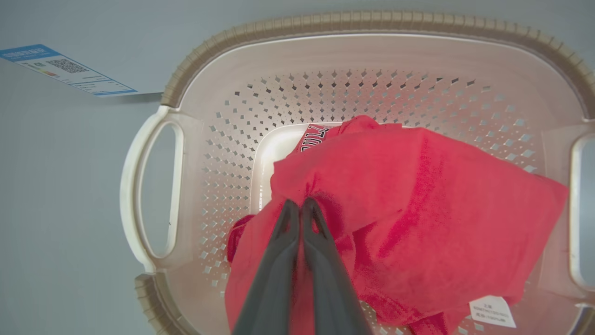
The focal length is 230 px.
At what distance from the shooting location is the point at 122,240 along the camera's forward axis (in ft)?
0.872

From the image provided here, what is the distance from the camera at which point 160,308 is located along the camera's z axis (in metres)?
0.137

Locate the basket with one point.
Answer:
[353, 23]

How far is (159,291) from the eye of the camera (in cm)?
14.4

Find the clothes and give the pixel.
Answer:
(418, 199)

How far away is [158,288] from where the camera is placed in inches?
5.68

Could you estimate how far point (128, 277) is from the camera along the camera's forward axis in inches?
10.42
